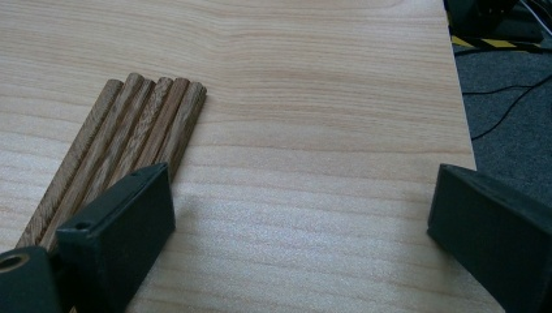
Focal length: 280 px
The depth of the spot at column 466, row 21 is 1.02 metres.
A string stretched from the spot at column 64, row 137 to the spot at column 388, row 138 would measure 0.13 metres.
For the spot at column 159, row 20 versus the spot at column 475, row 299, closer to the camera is the spot at column 475, row 299.
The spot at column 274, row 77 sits 0.13 metres from the camera.
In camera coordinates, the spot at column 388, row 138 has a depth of 0.11 metres.
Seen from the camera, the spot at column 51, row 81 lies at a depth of 0.13 metres.
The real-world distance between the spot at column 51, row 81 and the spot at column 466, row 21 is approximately 1.27 metres.
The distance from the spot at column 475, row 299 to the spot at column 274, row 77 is 0.11 metres.
